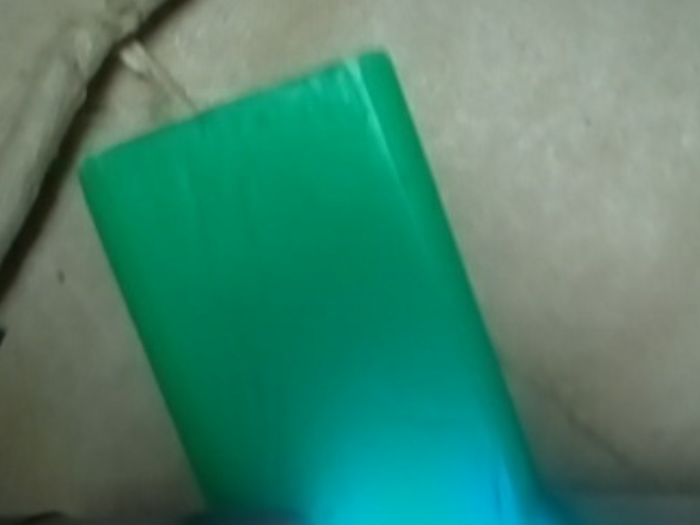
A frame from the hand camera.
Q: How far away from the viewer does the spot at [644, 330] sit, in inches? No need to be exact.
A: 3 in
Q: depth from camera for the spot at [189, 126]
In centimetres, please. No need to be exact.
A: 6 cm
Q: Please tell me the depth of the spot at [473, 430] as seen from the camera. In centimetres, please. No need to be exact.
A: 6 cm
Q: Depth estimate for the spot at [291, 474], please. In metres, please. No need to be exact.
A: 0.06 m
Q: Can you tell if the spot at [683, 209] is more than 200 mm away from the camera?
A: no
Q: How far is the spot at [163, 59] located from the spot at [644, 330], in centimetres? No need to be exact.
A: 6 cm
